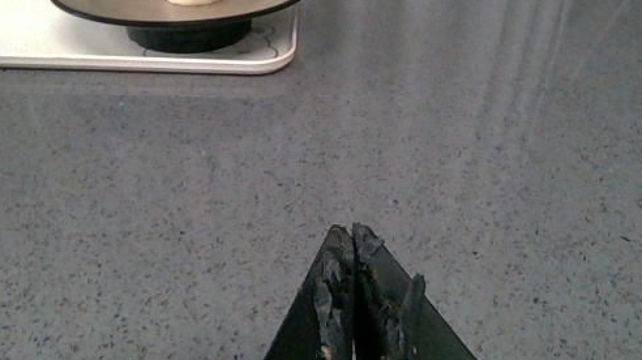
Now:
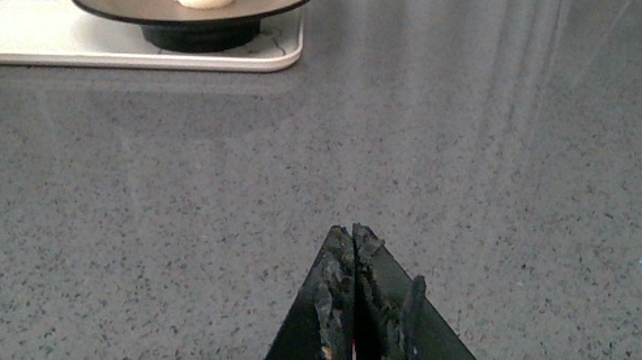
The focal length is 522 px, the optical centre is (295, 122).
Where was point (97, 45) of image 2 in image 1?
[77, 46]
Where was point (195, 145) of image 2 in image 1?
[179, 159]
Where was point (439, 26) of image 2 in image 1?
[439, 23]
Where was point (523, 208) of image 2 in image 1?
[534, 230]
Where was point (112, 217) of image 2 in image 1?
[88, 244]
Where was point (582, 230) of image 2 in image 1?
[598, 256]
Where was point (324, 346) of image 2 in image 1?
on the gripper
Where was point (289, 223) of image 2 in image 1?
[280, 250]
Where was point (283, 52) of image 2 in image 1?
[276, 53]
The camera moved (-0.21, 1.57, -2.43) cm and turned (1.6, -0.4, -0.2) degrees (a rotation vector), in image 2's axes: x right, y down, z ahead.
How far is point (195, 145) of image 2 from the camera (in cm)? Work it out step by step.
Match in image 1: (179, 159)
Lens distortion: small
With the camera's turn undone = (179, 159) rotated by (-1.6, 0.4, 0.2) degrees = (182, 173)
Parallax in y = 173 − 145 = 28 px
Pixels from centre = 173 − 122 = 51 px
Depth = (focal length × move down − pixels from centre × move ahead) / parallax = (522 × 1.57 − 51 × (-2.43)) / 28 = (819.54 − (-123.93)) / 28 = 943.47 / 28 = 33.7 cm
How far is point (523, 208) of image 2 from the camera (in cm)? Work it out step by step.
Match in image 1: (534, 230)
Lens distortion: small
With the camera's turn undone = (534, 230) rotated by (-1.6, 0.4, 0.2) degrees = (540, 247)
Parallax in y = 247 − 208 = 39 px
Pixels from centre = 247 − 122 = 125 px
Depth = (focal length × move down − pixels from centre × move ahead) / parallax = (522 × 1.57 − 125 × (-2.43)) / 39 = (819.54 − (-303.75)) / 39 = 1123.29 / 39 = 28.8 cm
